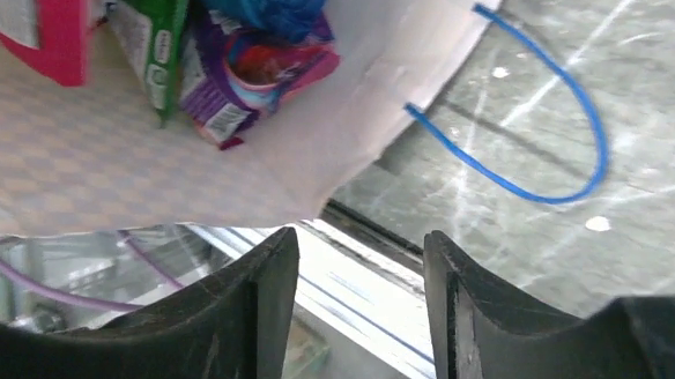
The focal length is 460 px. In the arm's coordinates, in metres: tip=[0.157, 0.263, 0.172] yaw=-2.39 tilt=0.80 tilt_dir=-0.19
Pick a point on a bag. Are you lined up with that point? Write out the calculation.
Bag: pixel (394, 49)
Where the gripper would land if lowered straight down: (507, 153)
Error right in the picture ≈ -0.080 m
Error up in the picture ≈ 0.062 m
Picture right, in the arm's axes = (cos(yaw), sin(yaw)) = (cos(-2.39), sin(-2.39)) = (-0.731, -0.683)
Picture up, in the arm's axes = (-sin(yaw), cos(yaw)) = (0.683, -0.731)
Move = error right · picture right + error up · picture up = -0.080 · (-0.731, -0.683) + 0.062 · (0.683, -0.731) = (0.101, 0.009) m
New position = tip + move = (0.157, 0.263) + (0.101, 0.009) = (0.258, 0.272) m
Distance to move = √(0.101² + 0.009²) = 0.101 m
Lined up (within 0.02 m)? 0.101 ≥ 0.02, so no
